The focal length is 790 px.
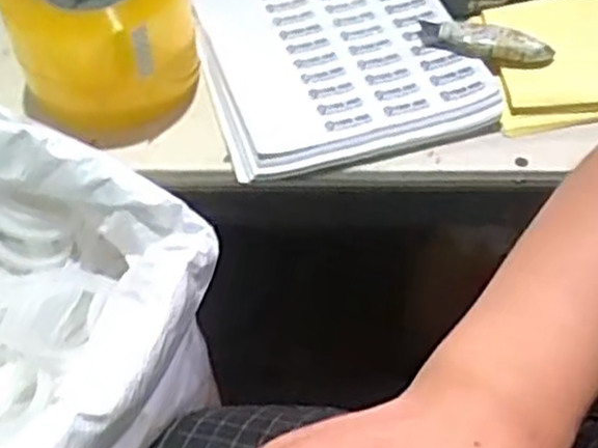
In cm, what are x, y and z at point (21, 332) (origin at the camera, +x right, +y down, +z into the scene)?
(-18.3, 7.2, 53.0)

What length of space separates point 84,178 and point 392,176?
22.5cm

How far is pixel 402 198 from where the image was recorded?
627 millimetres

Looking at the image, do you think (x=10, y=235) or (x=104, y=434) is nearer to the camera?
(x=104, y=434)

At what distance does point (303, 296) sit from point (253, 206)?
48.8cm

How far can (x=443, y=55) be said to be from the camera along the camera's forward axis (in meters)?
0.65

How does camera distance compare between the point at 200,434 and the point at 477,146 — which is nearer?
the point at 200,434

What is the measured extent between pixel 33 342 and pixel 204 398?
0.14 meters

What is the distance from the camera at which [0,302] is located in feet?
1.83

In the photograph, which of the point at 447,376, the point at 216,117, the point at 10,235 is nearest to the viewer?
the point at 447,376

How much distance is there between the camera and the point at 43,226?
0.58m

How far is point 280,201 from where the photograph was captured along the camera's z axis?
63.8 cm

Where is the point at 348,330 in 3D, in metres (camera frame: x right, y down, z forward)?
(0.073, 0.156, 1.145)

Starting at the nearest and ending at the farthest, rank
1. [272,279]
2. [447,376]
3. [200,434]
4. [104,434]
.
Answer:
[447,376] < [104,434] < [200,434] < [272,279]

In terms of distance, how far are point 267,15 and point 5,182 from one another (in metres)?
0.28

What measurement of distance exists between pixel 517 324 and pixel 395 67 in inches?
15.50

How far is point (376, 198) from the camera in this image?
0.63m

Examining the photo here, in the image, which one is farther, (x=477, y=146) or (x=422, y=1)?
(x=422, y=1)

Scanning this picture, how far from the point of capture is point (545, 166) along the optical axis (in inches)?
23.62

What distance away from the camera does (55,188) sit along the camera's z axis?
0.56 metres

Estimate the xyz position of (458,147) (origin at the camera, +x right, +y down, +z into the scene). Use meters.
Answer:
(0.125, -0.059, 0.619)

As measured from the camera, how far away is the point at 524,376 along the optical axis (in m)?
0.28

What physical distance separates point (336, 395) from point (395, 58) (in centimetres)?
65.5
